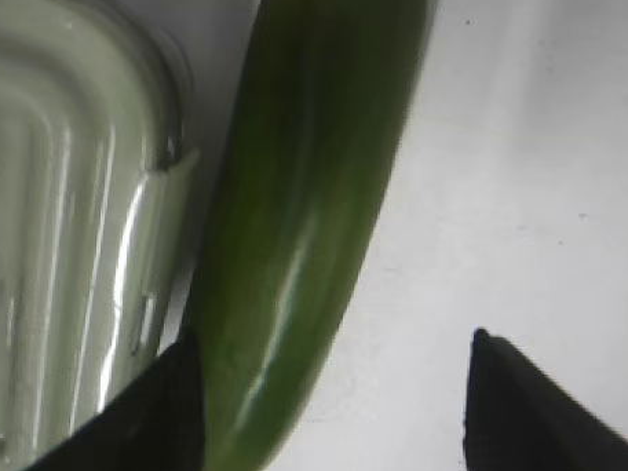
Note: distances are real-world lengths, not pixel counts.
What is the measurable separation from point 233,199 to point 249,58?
34 mm

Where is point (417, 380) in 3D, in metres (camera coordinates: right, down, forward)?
(0.034, 0.048, 0.219)

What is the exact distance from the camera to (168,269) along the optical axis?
169 mm

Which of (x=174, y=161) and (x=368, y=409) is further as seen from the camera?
(x=368, y=409)

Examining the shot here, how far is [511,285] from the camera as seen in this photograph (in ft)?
0.651

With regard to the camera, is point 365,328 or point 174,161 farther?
point 365,328

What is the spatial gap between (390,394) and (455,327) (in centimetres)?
3.4

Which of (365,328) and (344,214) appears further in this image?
(365,328)

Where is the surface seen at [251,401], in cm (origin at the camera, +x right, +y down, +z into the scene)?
(-1.7, 4.5, 18.4)

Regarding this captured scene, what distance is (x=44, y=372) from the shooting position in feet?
0.567

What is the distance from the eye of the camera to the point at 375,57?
0.150 metres

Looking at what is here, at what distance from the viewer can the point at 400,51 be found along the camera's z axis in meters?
0.152

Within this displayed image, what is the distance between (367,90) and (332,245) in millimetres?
38

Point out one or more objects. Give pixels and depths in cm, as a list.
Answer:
- cucumber (309, 212): 16.1 cm
- green-lidded lunch box (18, 212): 15.6 cm

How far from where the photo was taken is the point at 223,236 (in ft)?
0.568

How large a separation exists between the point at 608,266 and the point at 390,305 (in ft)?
0.212

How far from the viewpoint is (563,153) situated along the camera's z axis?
0.593ft

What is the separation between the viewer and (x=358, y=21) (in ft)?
0.484
